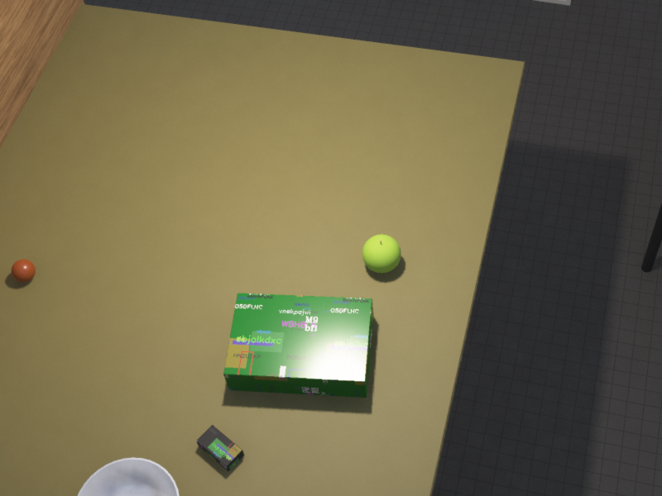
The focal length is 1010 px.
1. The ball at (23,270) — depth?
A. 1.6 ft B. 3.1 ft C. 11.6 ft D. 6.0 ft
D. 6.0 ft
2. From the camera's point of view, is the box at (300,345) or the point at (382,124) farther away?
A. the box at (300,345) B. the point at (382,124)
B. the point at (382,124)
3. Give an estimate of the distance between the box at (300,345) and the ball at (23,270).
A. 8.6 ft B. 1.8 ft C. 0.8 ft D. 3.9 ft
B. 1.8 ft
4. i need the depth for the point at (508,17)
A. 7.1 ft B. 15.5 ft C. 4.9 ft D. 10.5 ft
D. 10.5 ft
